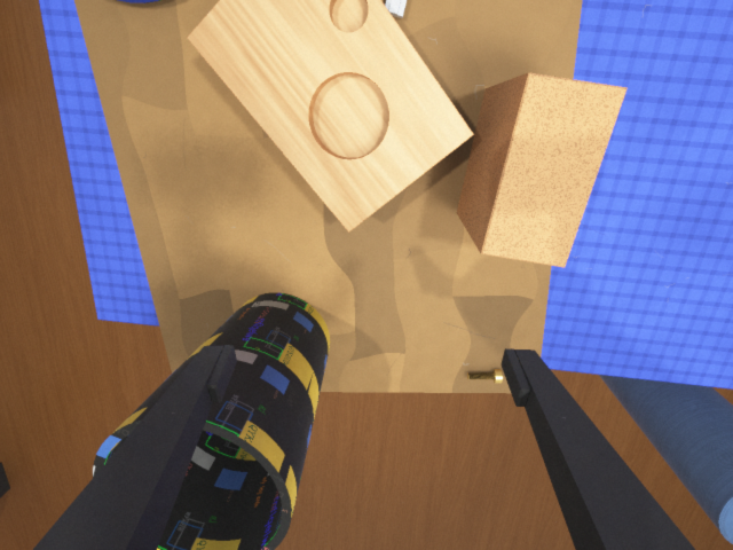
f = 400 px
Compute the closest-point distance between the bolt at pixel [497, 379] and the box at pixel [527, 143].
12 centimetres
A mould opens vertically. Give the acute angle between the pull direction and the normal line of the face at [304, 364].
87°
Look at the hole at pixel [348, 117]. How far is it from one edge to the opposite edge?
4 centimetres
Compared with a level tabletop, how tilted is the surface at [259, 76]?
0°
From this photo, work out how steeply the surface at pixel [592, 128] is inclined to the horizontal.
0°
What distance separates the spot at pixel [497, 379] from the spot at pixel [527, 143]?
21 centimetres
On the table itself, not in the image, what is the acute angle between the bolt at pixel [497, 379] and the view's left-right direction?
3°
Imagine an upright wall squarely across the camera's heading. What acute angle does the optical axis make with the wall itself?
21°
